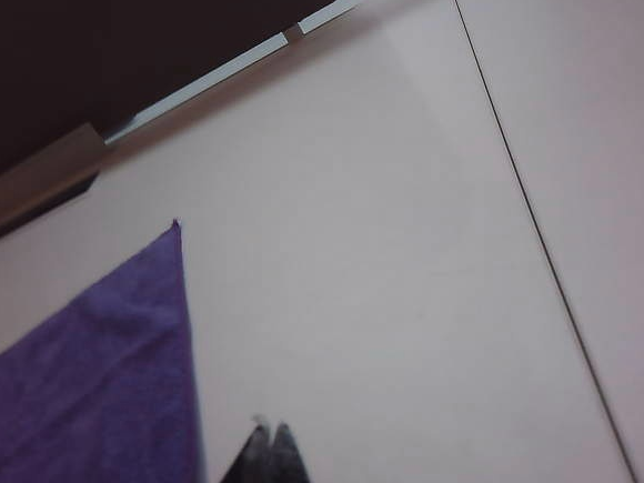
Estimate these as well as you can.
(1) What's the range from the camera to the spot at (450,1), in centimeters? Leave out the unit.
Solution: 49.3
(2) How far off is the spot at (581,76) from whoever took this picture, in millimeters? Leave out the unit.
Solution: 310
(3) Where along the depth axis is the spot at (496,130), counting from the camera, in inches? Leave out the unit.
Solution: 12.4
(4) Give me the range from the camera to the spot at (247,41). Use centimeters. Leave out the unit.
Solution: 66.0
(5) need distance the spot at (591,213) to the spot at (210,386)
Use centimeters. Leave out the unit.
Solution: 21.8
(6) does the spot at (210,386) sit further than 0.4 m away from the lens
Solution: no
